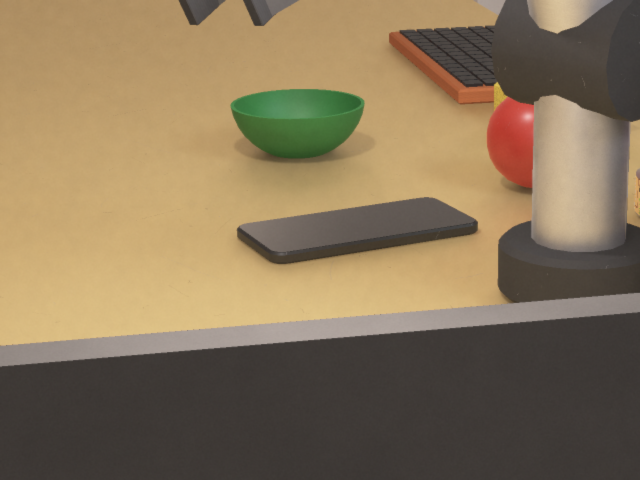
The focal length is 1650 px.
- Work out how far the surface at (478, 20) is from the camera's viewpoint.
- Its depth is about 1.92 meters.
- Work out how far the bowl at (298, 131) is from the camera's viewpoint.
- Its depth is about 1.30 meters.
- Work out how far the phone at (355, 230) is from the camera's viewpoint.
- Its depth is about 1.12 meters.
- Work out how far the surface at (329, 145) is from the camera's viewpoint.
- Its depth is about 1.32 meters.
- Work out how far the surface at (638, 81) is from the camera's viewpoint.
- Its depth is about 0.95 meters.
